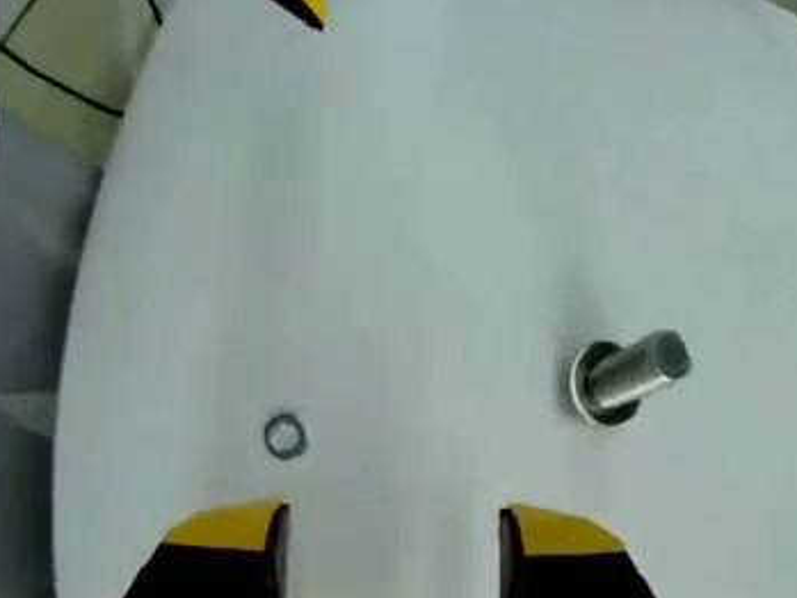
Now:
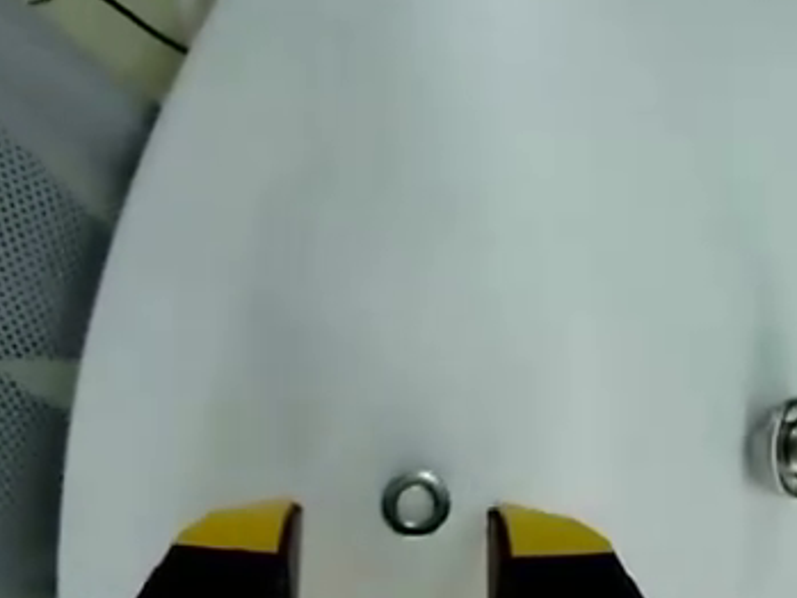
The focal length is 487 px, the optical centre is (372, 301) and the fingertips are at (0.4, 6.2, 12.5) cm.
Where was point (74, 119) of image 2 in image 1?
[38, 190]
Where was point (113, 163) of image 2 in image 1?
[68, 221]
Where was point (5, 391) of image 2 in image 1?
out of view
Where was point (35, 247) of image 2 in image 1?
[16, 294]
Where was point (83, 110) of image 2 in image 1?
[44, 182]
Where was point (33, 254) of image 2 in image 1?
[14, 300]
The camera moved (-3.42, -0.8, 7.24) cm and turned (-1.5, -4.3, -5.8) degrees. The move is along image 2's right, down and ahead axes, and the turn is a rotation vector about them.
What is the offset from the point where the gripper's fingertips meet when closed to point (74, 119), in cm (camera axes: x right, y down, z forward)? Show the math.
Match in image 1: (38, 190)
Lens distortion: too large to triangulate
Depth ≈ 15.1 cm
Right of the camera ≈ -11.4 cm
Down from the camera ≈ -7.0 cm
Offset = (right, down, depth) - fingertips = (-11.4, -7.0, 15.1) - (0.4, 6.2, 12.5) = (-11.8, -13.2, 2.6) cm
If I closed now, would that point be between the fingertips? no
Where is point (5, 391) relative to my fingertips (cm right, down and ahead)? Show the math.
Match in image 1: out of view, so can't triangulate
Depth ≈ 13.1 cm
Right of the camera ≈ -12.7 cm
Down from the camera ≈ 3.1 cm
Offset = (right, down, depth) - fingertips = (-12.7, 3.1, 13.1) - (0.4, 6.2, 12.5) = (-13.1, -3.1, 0.6) cm
If I closed now, would that point be between the fingertips? no
